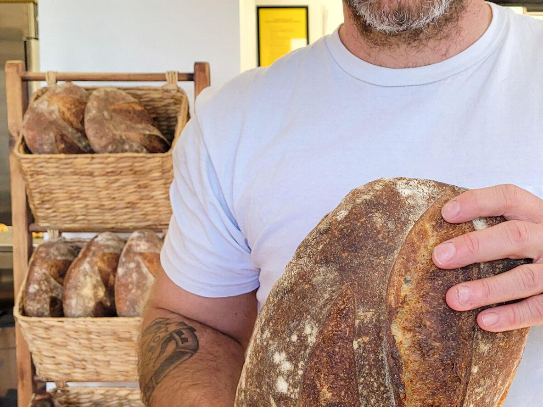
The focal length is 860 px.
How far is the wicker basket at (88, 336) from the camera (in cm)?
190.5
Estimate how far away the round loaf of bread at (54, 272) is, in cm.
194.7
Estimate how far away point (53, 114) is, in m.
1.871
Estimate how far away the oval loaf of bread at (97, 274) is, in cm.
191.9
